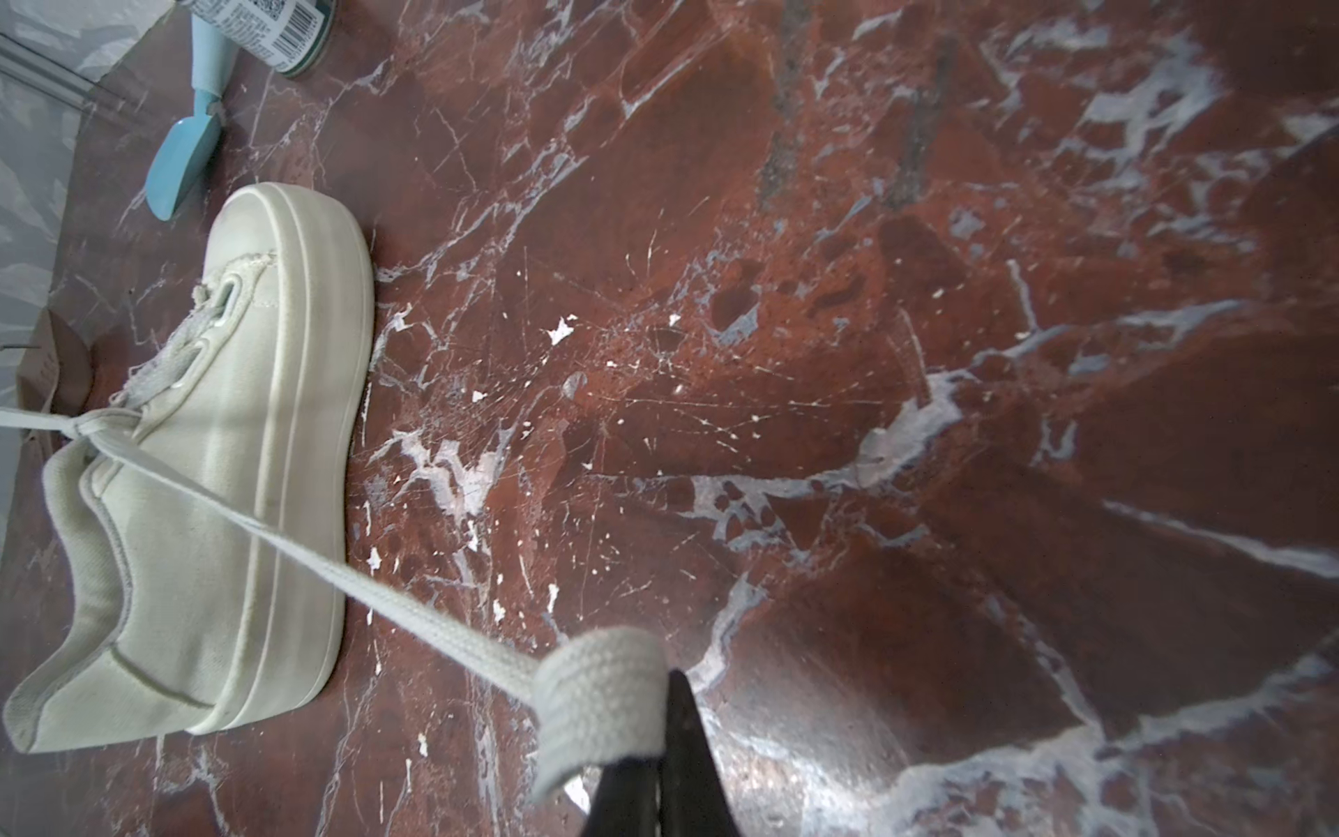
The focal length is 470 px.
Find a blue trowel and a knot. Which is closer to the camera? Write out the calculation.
Blue trowel: pixel (188, 146), depth ≈ 35.7 cm
Knot: pixel (602, 681), depth ≈ 7.7 cm
Comparison: 7.7 < 35.7
Closer to the camera: knot
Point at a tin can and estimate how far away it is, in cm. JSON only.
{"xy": [281, 30], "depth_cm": 30.4}
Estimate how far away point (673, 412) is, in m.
0.171
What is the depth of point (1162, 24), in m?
0.124
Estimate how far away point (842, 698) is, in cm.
13.6
